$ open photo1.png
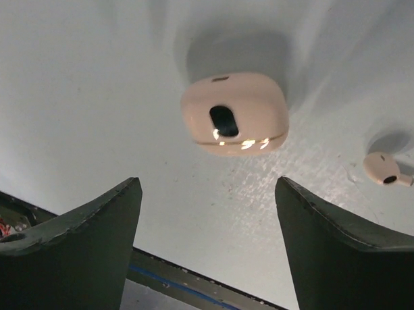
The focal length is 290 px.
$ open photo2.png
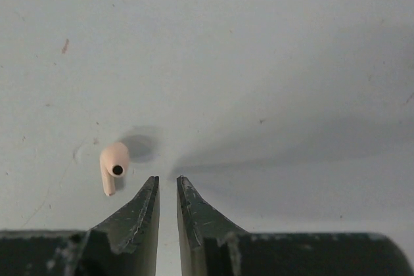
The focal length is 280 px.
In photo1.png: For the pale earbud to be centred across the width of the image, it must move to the left.
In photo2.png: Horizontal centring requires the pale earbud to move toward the right.
